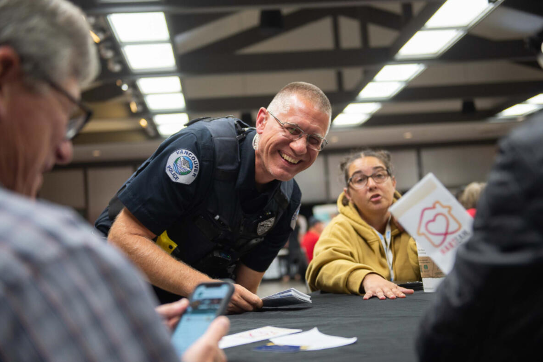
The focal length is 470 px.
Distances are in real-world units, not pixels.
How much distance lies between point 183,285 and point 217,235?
27 cm

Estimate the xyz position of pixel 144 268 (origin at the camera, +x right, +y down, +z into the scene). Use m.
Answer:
(-0.43, 0.30, 1.61)

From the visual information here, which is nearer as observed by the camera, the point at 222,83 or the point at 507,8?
the point at 507,8

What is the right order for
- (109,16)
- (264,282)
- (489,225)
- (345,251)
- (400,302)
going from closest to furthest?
(489,225) < (400,302) < (345,251) < (109,16) < (264,282)

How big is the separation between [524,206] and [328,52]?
4.73m

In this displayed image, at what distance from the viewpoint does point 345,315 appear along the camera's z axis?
138 centimetres

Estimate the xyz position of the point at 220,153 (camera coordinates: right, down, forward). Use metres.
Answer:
(-0.19, -0.10, 1.78)

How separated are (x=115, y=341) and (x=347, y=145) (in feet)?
32.3

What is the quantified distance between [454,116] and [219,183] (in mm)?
7172

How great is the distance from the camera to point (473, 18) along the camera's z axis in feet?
12.3

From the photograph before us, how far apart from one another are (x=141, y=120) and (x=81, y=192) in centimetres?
408

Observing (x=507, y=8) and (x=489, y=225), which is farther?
(x=507, y=8)

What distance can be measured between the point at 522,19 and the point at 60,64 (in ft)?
17.9

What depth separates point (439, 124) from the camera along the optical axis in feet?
27.0

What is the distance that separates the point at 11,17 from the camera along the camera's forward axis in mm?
587

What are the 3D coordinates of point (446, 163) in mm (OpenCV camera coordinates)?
(3814, -375, 10300)

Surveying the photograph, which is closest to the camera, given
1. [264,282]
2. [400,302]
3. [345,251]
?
[400,302]

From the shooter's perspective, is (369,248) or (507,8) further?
(507,8)

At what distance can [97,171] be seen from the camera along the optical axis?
10153mm

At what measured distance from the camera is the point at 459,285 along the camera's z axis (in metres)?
0.60

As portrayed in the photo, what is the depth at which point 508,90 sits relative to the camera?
22.5 feet

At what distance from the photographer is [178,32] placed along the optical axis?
18.2 ft

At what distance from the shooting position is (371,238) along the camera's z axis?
228 centimetres
